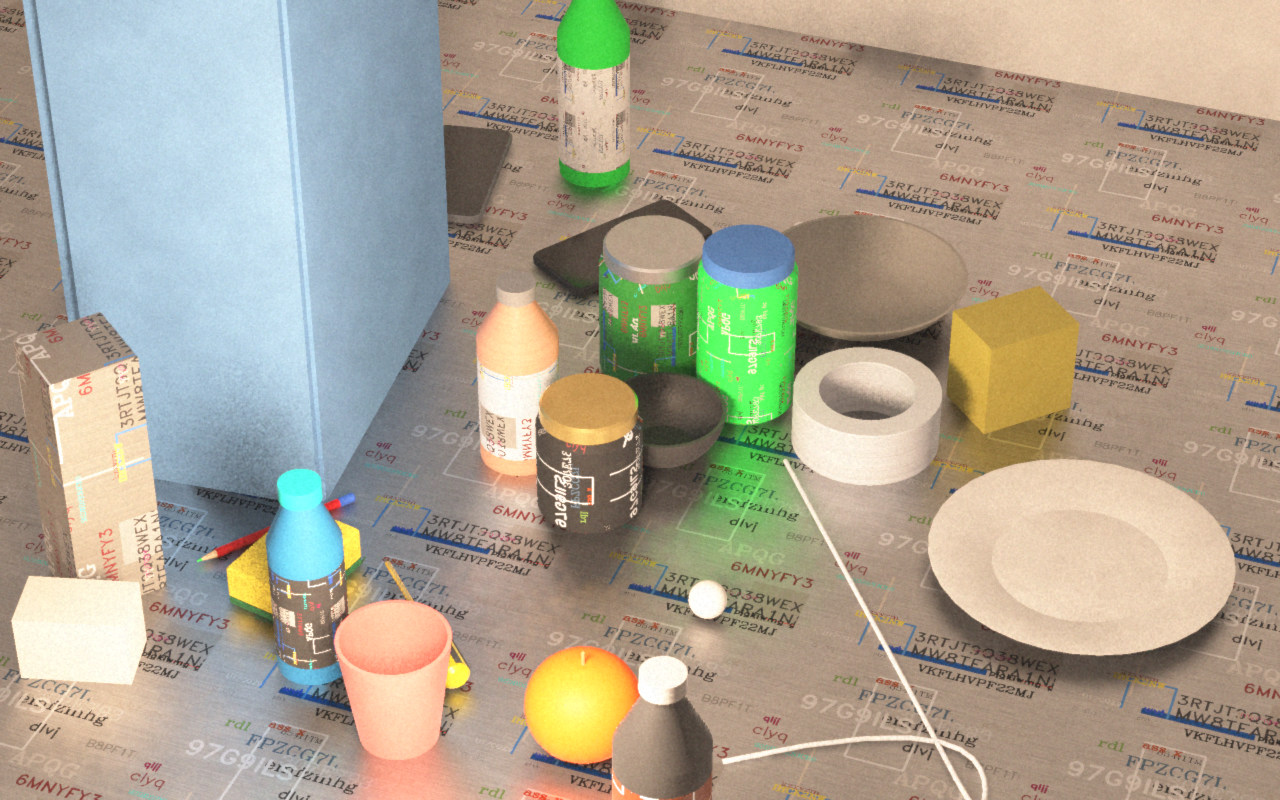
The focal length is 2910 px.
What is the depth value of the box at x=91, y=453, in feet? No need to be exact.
about 7 feet

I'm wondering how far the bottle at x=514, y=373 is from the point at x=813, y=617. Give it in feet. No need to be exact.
about 1 foot

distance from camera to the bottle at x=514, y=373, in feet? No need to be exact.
about 7 feet

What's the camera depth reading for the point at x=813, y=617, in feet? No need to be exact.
about 7 feet

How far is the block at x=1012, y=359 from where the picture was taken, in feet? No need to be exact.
about 7 feet

